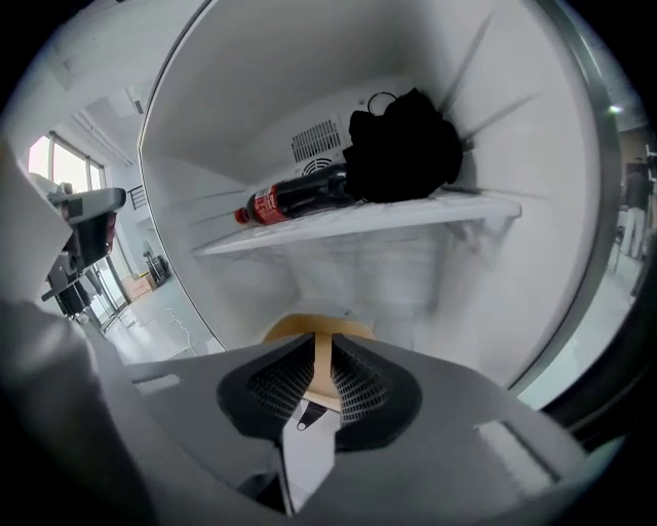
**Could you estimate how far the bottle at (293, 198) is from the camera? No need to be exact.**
21 centimeters

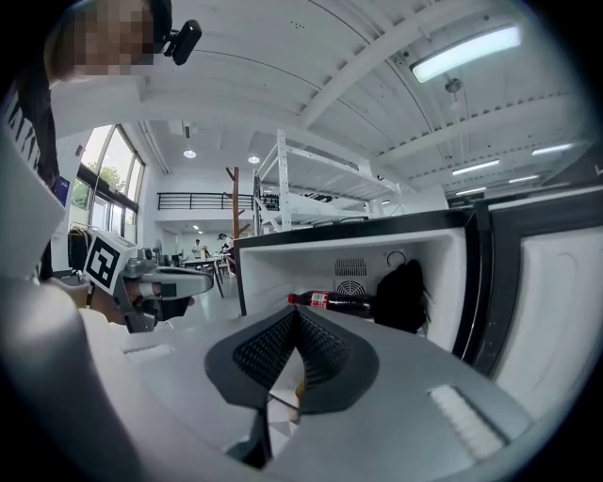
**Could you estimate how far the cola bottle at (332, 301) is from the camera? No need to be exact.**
33 centimeters

